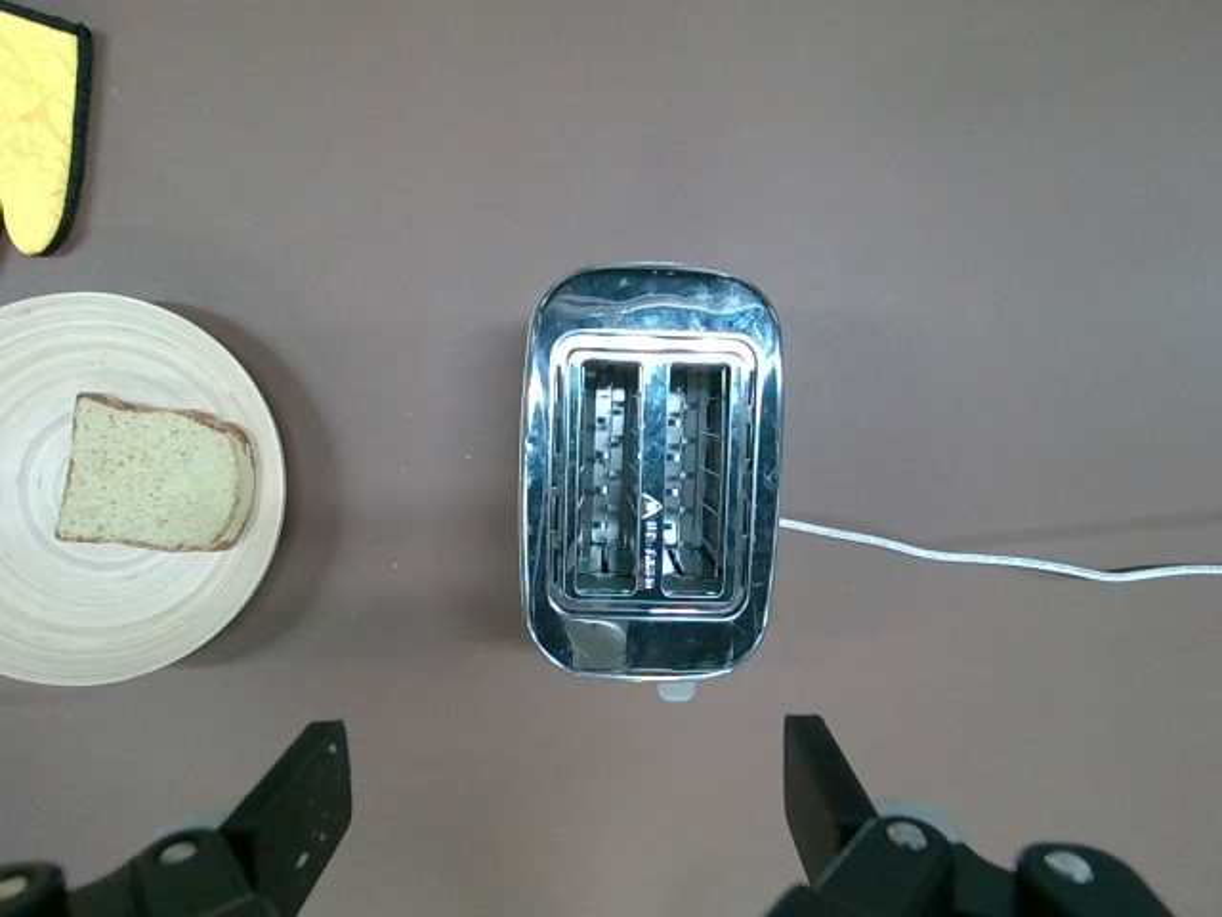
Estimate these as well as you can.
- Estimate the camera-relative 3D coordinates of the toaster. Units: m. Axes: x right, y down, z forward.
= (0.021, -0.042, 0.436)
- If the camera's axes are x right, y down, z forward, what are the coordinates of the bread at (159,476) relative to the camera, in m?
= (-0.359, 0.012, 0.577)
